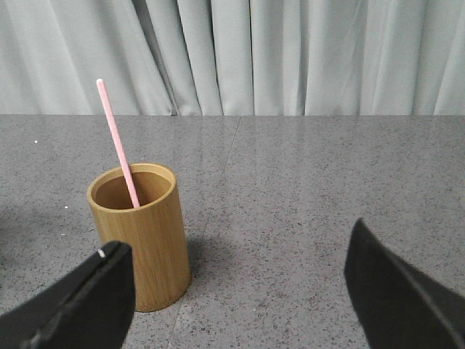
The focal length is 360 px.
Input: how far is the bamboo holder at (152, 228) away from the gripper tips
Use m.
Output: 0.216 m
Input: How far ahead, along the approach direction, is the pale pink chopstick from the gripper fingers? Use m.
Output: 0.255 m
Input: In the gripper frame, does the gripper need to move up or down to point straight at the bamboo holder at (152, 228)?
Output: down
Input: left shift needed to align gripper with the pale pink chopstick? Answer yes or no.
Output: yes
